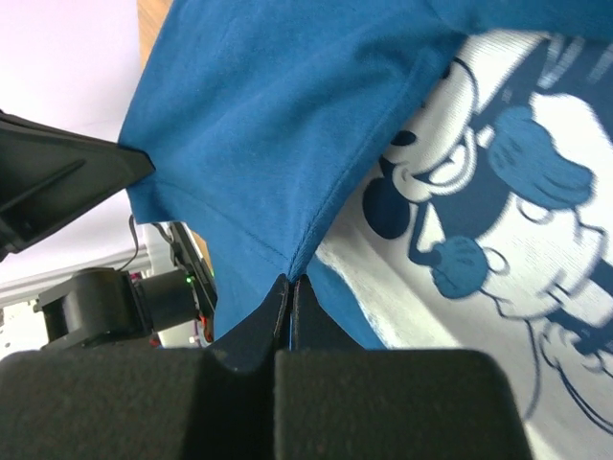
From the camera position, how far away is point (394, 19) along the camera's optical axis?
0.364ft

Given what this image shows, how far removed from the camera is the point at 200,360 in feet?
0.120

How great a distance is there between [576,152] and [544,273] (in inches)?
1.34

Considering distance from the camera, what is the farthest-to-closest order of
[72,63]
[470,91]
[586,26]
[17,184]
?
[72,63]
[17,184]
[470,91]
[586,26]

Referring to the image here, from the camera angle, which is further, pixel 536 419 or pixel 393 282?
pixel 393 282

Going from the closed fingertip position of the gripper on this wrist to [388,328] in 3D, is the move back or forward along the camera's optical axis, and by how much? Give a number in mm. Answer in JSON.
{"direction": "forward", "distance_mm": 21}

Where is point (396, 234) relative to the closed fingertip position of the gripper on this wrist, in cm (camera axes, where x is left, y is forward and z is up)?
(-4.1, 0.3, 1.9)

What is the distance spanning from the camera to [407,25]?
108 mm

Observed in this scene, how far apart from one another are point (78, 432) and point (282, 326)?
0.067 meters

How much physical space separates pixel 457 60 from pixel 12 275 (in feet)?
2.591

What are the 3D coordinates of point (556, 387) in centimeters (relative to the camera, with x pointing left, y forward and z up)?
(-7.4, 11.1, -4.7)

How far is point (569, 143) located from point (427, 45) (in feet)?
0.156

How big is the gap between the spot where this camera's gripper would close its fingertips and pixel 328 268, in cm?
5.5

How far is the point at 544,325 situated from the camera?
109 mm

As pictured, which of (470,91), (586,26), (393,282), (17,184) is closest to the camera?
(586,26)

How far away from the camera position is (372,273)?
0.563 ft

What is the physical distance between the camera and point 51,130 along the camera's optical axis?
0.671 ft

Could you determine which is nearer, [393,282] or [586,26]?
[586,26]

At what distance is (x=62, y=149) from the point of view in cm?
20.2

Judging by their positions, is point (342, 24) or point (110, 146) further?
point (110, 146)

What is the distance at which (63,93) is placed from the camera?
48.8cm

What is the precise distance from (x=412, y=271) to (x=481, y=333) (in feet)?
0.110

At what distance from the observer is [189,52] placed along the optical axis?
189 millimetres

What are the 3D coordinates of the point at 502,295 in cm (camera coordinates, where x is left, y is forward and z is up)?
(-6.1, 11.8, -2.0)

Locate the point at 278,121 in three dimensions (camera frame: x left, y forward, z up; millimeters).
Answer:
(13, 152, 45)

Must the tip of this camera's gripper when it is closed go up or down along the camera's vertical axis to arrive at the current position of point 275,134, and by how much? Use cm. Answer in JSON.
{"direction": "up", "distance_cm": 6.0}
